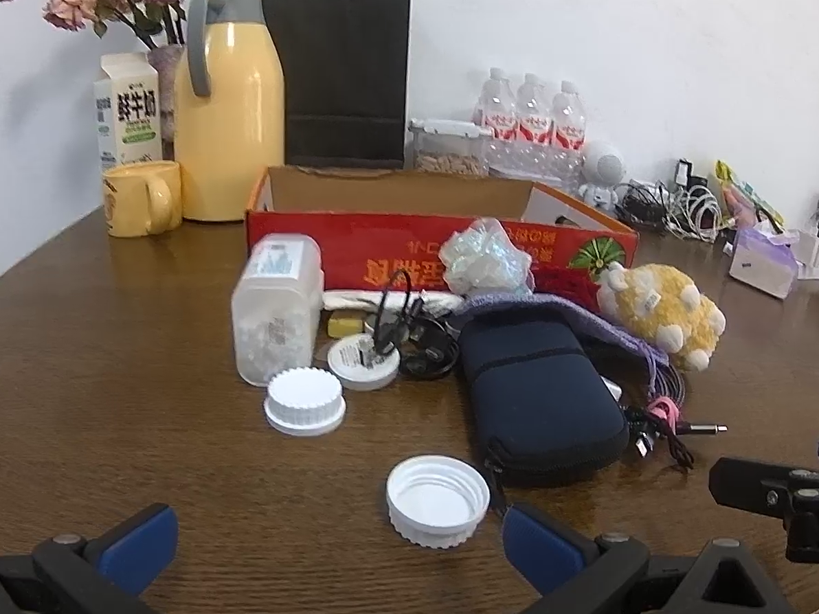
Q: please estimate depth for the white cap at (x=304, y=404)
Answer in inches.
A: 9.8
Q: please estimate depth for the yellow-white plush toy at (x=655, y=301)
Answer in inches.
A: 10.5
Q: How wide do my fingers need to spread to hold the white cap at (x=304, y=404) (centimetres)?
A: 4.0
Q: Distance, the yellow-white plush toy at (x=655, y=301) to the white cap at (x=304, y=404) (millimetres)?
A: 218
